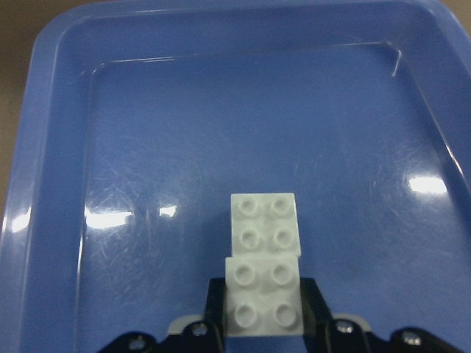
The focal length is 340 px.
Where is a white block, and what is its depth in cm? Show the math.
Position in the image: (263, 218)
Edge pixels: (232, 225), (296, 224)
Apparent size = √((296 − 232)² + (225 − 224)²) = 64 px
Real size ≈ 3.1 cm
Depth = focal length × real size / apparent size = 340 × 3.1 / 64 = 16.5 cm
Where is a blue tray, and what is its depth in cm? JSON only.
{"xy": [165, 107], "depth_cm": 21.8}
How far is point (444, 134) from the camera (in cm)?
21.2
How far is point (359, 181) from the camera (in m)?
0.197
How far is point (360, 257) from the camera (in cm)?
17.7
